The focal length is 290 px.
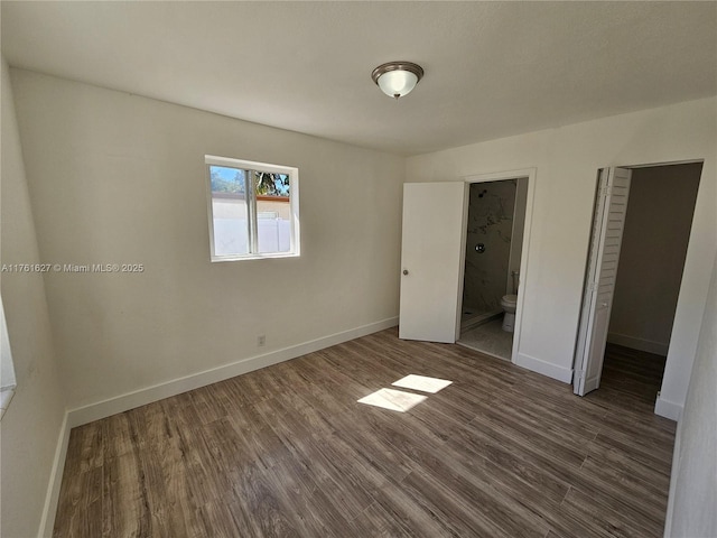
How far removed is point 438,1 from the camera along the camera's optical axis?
3.89 ft

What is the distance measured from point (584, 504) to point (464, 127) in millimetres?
2806

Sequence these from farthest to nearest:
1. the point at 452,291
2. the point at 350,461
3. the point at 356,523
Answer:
the point at 452,291 → the point at 350,461 → the point at 356,523

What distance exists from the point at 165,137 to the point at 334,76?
1.39 metres

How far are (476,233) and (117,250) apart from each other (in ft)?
15.5

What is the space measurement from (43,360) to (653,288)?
5446 mm

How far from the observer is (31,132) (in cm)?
178

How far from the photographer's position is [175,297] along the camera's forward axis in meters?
2.39

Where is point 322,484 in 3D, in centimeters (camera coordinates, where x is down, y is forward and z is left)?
(122, 166, 21)

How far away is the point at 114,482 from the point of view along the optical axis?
1.66m

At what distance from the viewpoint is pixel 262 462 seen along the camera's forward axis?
71.3 inches

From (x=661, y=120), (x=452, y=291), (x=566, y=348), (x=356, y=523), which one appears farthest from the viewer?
(x=452, y=291)

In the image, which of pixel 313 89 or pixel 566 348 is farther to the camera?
pixel 566 348

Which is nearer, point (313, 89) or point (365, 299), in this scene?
point (313, 89)

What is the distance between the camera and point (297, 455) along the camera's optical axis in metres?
1.86

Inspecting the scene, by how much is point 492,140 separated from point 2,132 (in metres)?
3.64

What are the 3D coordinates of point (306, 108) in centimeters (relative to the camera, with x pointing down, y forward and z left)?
(-125, 228, 40)

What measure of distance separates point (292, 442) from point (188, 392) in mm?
1143

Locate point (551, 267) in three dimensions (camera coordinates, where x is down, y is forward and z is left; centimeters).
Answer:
(-2, 279, -183)

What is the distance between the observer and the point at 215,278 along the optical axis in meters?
2.58

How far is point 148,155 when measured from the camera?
85.2 inches

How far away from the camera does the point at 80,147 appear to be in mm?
1929

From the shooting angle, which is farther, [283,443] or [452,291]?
[452,291]
